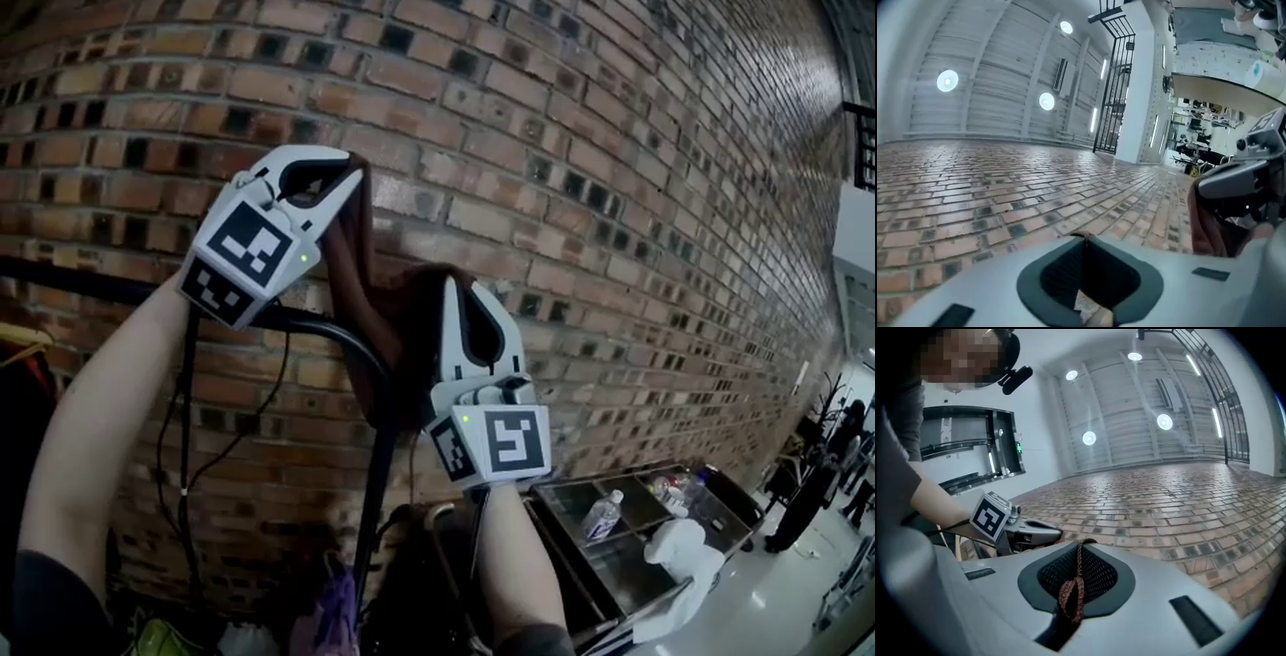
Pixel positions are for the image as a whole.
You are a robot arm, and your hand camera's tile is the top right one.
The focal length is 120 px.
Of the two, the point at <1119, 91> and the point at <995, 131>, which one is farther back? the point at <1119, 91>
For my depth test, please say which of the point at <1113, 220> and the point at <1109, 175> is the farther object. the point at <1109, 175>
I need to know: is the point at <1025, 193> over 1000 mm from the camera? no
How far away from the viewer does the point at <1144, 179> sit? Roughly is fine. 1208 mm
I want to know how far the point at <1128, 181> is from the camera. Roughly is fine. 1006 mm
